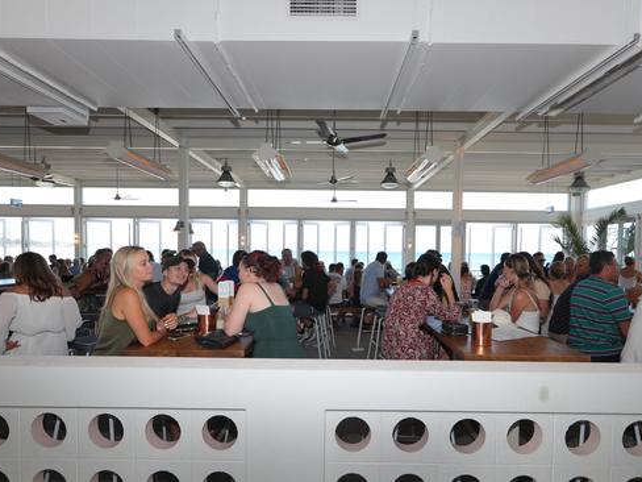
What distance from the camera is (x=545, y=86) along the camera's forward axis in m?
3.37

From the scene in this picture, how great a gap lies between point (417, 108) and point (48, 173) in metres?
5.98

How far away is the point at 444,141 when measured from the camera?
8469 millimetres

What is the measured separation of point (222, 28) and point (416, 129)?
19.0 feet

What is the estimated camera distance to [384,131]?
8.32 m

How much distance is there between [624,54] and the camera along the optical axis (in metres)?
2.69

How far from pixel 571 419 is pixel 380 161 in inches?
407

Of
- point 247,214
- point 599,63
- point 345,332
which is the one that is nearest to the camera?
point 599,63

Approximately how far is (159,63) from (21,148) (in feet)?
27.4

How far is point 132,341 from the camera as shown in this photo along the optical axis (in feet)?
9.36

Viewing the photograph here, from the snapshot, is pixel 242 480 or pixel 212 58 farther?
pixel 212 58

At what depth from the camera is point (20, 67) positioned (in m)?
3.20

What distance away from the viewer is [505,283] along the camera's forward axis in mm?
4031

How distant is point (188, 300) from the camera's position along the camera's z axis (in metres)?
4.24

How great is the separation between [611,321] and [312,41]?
2.69m

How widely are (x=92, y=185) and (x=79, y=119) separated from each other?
475 inches

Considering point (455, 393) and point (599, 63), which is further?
point (599, 63)

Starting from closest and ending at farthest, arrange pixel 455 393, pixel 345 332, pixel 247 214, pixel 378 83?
pixel 455 393 → pixel 378 83 → pixel 345 332 → pixel 247 214

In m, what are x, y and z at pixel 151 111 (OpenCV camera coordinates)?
(-2.67, -2.05, 7.41)

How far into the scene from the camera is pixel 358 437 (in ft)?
10.8

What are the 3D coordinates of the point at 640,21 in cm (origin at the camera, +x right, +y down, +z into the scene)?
(188, -129, 260)

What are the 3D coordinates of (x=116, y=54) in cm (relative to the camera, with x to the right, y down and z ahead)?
(-132, -121, 305)

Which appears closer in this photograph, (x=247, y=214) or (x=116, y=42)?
(x=116, y=42)
